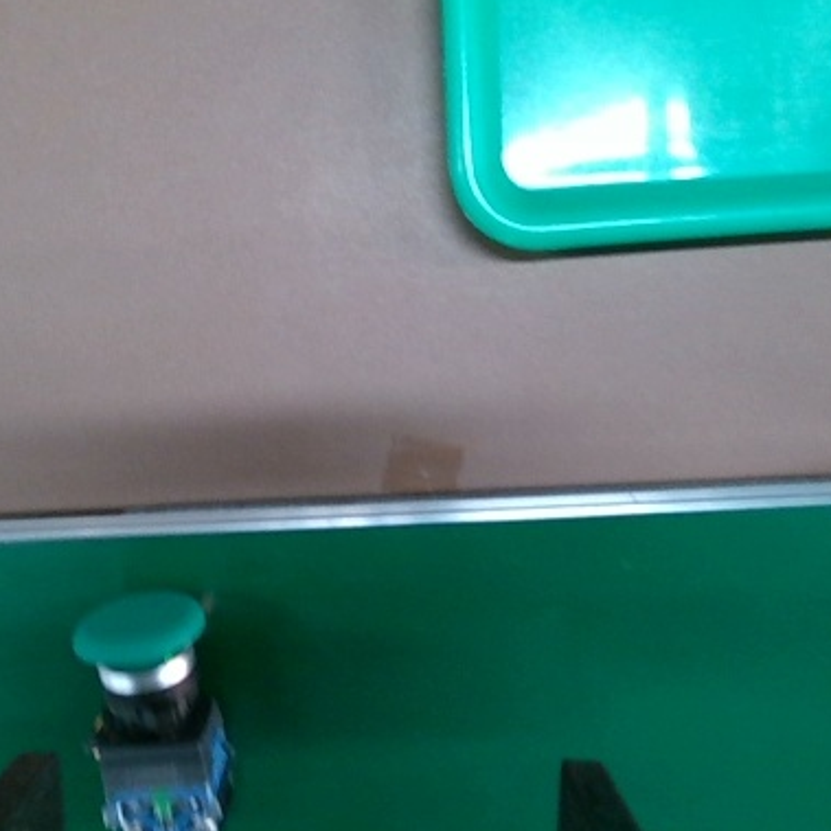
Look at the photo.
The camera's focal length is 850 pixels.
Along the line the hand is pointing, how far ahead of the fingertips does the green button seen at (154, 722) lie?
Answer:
8.0 cm.
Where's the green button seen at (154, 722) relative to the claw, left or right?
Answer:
Left.
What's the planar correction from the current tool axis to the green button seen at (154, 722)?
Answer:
Left 5.2 cm and down 2.2 cm.
